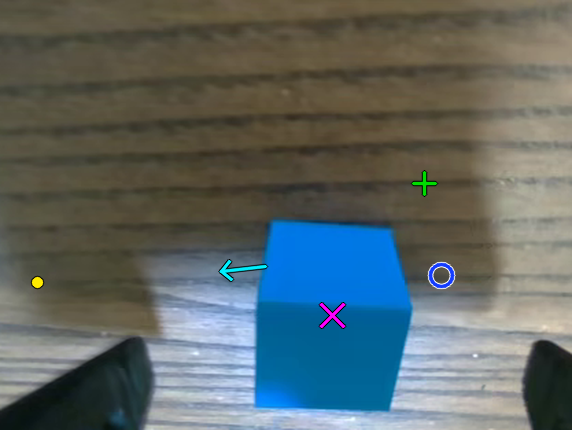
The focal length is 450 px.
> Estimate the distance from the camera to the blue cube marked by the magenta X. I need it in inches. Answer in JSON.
{"answer_in": 3.0}
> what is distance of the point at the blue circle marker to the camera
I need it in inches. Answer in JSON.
{"answer_in": 4.1}
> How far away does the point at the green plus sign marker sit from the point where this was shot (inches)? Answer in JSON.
{"answer_in": 3.8}
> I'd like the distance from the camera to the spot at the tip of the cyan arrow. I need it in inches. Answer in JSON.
{"answer_in": 4.2}
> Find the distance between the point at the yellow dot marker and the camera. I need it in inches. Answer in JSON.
{"answer_in": 4.3}
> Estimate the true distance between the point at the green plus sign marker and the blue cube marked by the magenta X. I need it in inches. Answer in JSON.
{"answer_in": 1.5}
